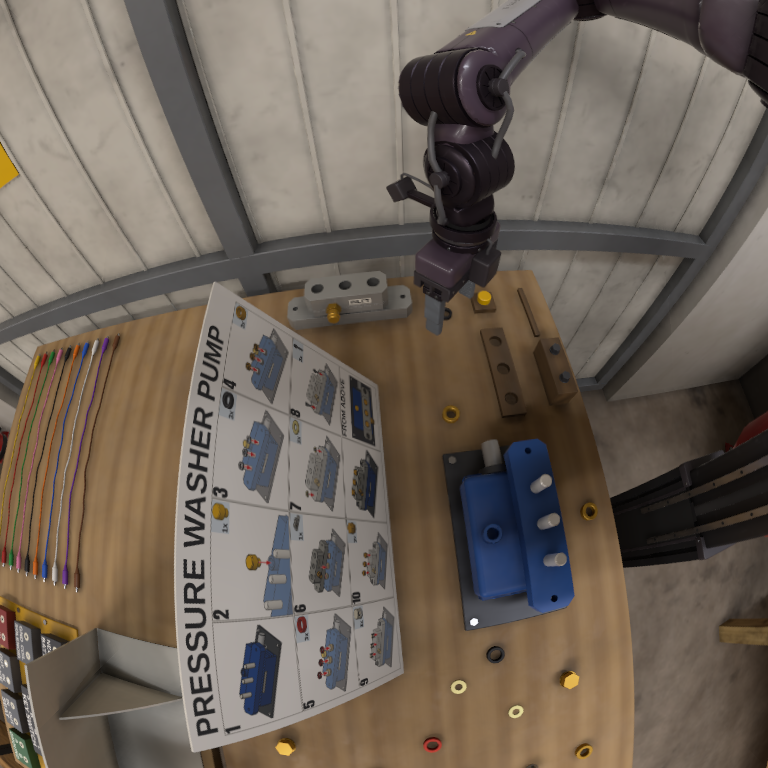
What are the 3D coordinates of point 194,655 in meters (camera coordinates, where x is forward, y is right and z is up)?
(0.190, -0.137, -0.196)

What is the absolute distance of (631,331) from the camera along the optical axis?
113.8 centimetres

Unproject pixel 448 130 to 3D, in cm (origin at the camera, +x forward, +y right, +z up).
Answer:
(25.0, 5.3, 20.9)

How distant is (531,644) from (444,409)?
0.366 meters

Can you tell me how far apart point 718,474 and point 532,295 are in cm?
45.7

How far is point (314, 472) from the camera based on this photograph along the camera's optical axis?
0.380 meters

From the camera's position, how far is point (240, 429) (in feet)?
1.029

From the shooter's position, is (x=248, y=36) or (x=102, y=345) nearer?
(x=248, y=36)

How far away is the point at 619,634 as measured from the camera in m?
0.364

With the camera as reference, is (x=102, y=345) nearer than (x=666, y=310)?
Yes

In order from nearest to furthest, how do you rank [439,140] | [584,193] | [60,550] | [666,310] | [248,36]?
[439,140] → [248,36] → [60,550] → [584,193] → [666,310]

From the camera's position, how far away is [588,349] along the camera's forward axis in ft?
4.057

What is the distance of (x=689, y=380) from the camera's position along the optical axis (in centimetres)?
137.6

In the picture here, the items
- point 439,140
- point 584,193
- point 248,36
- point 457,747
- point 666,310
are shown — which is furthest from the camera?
point 666,310

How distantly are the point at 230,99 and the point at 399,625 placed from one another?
815 mm

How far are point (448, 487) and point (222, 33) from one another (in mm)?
748

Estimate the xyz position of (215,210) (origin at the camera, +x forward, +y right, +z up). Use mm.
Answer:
(583, -314, 323)

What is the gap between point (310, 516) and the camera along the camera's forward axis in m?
0.351

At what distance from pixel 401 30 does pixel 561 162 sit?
0.398m

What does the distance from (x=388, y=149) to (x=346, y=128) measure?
0.280 feet

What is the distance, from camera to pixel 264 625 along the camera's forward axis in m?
0.252

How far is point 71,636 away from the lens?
364mm

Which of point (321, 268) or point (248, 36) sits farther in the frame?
point (321, 268)
